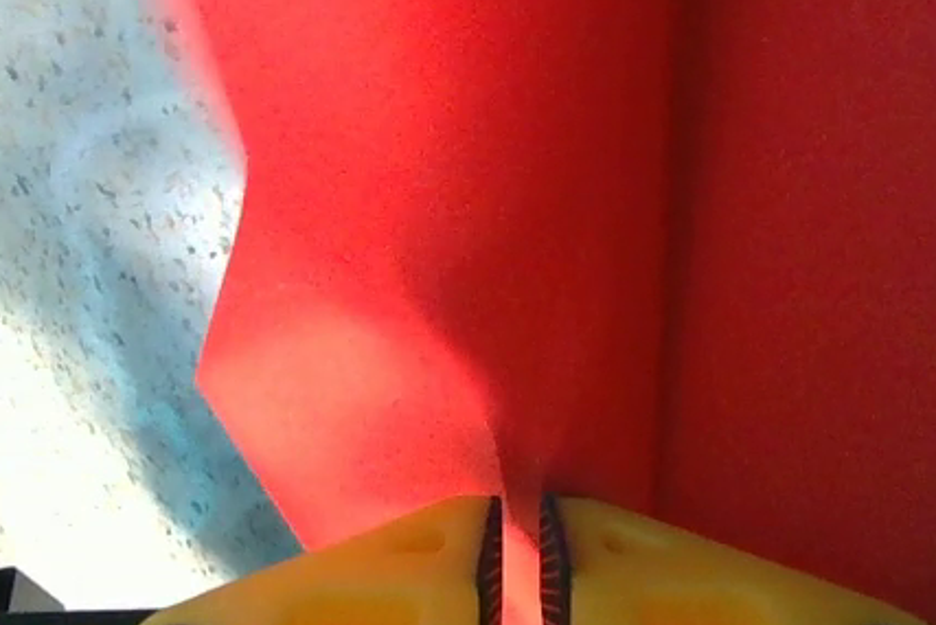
Measured sideways from the fingers, the position of the red sheet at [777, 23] is 0.017 meters to the right.
Looking through the camera, the red sheet is about 0.058 meters away.
